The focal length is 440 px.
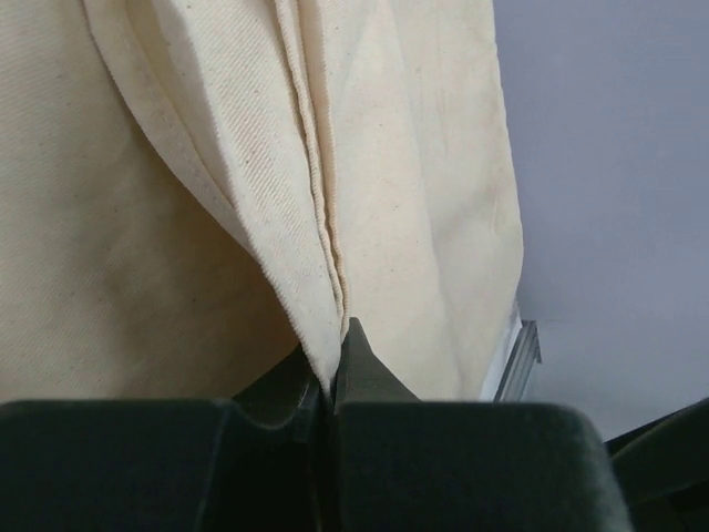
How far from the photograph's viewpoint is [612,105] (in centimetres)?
48.2

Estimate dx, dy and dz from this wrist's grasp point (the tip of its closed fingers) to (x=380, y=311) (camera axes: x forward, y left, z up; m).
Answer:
(0.070, -0.018, -0.002)

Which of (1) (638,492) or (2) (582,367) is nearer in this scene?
(1) (638,492)

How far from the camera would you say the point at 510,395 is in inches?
24.69

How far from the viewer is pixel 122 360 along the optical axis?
119mm

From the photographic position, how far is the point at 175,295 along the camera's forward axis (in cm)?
13.0

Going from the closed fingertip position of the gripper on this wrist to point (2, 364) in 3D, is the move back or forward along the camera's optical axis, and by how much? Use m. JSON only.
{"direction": "back", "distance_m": 0.052}

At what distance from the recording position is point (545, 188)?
1.874ft

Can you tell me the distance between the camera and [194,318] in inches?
5.31

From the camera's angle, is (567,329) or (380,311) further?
(567,329)

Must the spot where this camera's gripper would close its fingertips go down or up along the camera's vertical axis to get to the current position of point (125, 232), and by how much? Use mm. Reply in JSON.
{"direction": "up", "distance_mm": 29}

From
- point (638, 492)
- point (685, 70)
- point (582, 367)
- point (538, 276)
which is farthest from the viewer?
point (582, 367)

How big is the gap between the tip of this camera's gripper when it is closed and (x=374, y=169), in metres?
0.090

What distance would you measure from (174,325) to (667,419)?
0.177 metres

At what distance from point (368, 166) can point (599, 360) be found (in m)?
0.644

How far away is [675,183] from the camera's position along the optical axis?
0.497 meters

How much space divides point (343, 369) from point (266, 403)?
0.024m

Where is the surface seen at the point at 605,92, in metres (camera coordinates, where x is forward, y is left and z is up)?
(0.478, -0.275, 0.199)

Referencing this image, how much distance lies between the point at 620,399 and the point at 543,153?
442mm

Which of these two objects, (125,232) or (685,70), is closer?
(125,232)

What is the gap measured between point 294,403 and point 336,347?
0.034 meters

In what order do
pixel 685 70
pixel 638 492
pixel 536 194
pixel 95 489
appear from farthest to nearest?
pixel 536 194 → pixel 685 70 → pixel 638 492 → pixel 95 489

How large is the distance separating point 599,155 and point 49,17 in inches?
22.02

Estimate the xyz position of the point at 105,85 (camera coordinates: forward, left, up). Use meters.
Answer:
(0.108, 0.064, 0.047)

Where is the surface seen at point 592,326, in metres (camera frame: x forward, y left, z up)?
(0.657, -0.357, -0.084)

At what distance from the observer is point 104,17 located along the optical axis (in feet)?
0.334

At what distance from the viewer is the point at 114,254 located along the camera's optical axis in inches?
4.54
